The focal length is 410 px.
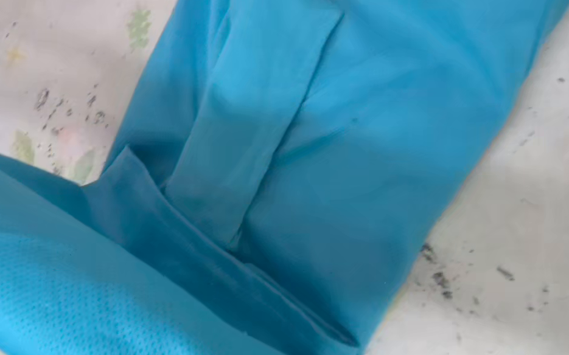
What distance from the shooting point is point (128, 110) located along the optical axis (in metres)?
0.279

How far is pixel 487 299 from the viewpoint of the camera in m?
0.197

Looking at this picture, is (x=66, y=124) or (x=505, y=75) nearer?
(x=505, y=75)

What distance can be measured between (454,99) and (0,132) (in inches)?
14.06

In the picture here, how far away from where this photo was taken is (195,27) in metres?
0.271

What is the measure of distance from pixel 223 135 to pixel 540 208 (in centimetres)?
16.1

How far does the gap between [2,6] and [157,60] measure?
21.6 cm

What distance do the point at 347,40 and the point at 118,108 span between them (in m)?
0.170

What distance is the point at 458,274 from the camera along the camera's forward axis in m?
0.203

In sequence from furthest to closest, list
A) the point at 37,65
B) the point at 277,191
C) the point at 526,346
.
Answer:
1. the point at 37,65
2. the point at 277,191
3. the point at 526,346

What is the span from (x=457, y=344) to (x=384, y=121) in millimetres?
107

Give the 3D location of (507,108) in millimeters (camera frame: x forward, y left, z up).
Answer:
(204, -101, 28)

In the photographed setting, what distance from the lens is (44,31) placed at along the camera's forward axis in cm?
34.4

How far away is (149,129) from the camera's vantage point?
0.269 m

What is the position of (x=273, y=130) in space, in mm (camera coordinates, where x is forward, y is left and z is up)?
(234, 8, 23)

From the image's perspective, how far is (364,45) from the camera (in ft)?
0.762

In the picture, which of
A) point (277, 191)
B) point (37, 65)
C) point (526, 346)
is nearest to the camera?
point (526, 346)

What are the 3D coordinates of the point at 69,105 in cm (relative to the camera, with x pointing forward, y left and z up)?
(31.7, 17.4, 5.3)

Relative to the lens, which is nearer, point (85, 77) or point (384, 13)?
point (384, 13)

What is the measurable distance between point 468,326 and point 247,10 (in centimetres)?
19.4

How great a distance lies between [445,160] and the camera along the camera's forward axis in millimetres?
208

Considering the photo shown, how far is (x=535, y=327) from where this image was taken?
0.189 meters
